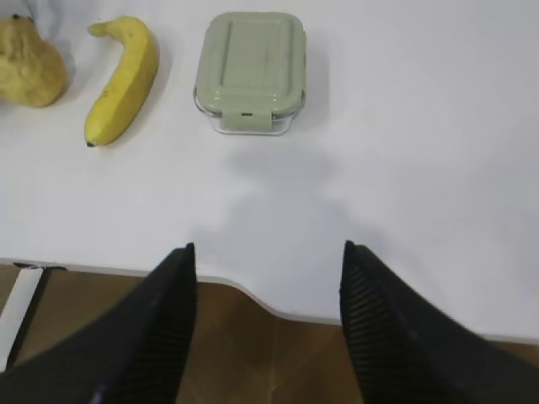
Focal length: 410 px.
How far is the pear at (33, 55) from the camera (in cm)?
41.0
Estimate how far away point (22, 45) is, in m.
0.408
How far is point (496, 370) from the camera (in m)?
0.063
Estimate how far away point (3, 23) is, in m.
0.401
